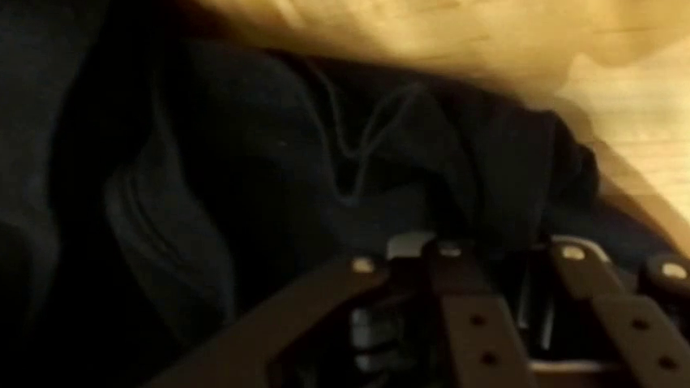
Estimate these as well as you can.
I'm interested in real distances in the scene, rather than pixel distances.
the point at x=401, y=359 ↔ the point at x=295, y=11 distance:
10.1 cm
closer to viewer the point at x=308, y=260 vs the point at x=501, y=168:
the point at x=501, y=168
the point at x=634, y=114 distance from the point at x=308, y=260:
10.3 cm
